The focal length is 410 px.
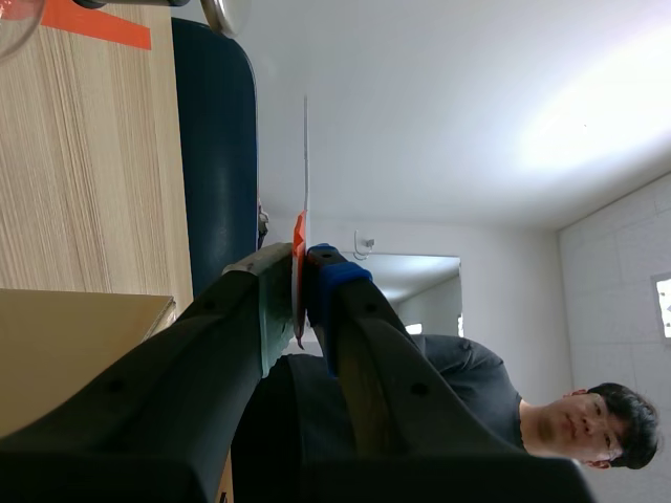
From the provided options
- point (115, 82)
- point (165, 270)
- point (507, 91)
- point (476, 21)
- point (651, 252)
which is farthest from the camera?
point (651, 252)

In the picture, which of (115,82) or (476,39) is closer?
(115,82)

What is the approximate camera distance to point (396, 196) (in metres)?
2.435

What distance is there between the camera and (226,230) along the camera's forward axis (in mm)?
608

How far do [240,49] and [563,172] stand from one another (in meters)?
1.955

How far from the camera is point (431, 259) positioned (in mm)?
2850

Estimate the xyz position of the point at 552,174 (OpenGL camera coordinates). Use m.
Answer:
(1.068, 0.379, -2.072)

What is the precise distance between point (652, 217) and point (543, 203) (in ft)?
1.767

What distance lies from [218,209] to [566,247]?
2755mm

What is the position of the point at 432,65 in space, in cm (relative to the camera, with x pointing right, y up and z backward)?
(30.1, 61.1, -135.7)

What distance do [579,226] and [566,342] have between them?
30.24 inches

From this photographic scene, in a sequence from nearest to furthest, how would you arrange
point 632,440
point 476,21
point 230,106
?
1. point 230,106
2. point 632,440
3. point 476,21

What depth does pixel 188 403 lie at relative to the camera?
0.067m

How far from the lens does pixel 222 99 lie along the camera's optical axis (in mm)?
544

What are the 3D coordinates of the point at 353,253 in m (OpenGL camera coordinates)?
(0.082, -0.029, -2.864)

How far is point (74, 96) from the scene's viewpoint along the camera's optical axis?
28.5cm

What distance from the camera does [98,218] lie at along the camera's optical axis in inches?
12.74

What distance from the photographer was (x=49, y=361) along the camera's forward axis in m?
0.158

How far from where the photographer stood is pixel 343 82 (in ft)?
4.802

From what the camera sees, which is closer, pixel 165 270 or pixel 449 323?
pixel 165 270

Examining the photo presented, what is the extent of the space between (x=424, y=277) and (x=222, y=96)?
8.816 feet

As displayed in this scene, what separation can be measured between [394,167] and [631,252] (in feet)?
4.562

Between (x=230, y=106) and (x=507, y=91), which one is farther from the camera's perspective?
(x=507, y=91)
